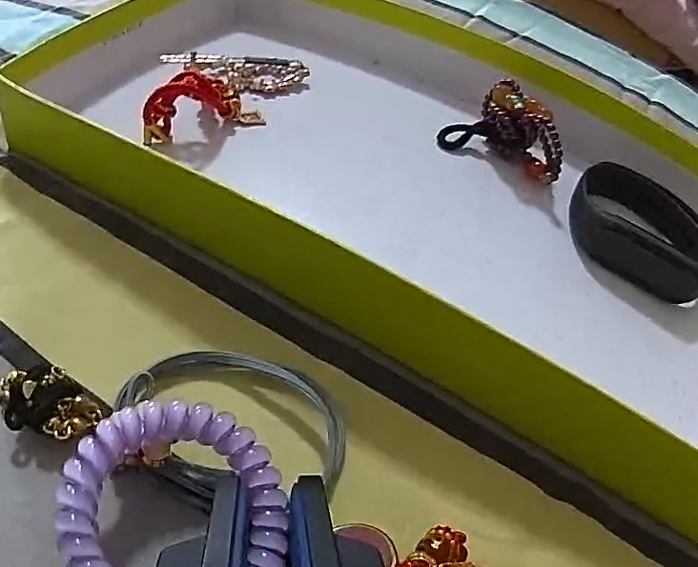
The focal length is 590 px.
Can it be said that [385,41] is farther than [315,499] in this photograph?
Yes

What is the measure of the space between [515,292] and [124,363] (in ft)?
0.392

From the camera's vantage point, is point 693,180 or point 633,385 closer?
point 633,385

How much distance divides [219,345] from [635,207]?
0.176 metres

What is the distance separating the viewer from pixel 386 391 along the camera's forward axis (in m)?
0.153

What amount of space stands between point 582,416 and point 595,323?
0.058 m

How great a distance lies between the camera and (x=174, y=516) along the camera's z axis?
12.3 cm

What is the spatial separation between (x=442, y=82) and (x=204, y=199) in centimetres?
14.8

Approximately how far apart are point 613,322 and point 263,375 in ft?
0.381

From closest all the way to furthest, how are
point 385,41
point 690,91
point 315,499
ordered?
point 315,499 → point 385,41 → point 690,91

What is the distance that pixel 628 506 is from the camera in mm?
142

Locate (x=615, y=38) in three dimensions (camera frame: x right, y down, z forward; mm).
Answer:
(515, -469, 965)

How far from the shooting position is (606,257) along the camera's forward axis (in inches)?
7.64

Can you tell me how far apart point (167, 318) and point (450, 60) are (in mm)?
173

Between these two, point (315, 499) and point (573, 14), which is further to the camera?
point (573, 14)

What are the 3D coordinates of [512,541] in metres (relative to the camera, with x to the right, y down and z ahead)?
(0.042, 0.062, 0.132)

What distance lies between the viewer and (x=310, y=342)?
0.159 m

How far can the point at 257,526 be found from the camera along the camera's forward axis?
0.113 m

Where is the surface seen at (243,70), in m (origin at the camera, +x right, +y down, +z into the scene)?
(-0.043, -0.093, 0.238)

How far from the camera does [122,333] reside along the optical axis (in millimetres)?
152

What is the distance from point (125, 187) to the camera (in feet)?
0.555

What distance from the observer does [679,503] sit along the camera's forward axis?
130mm

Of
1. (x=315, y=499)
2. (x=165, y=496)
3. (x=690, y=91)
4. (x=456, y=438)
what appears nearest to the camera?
(x=315, y=499)
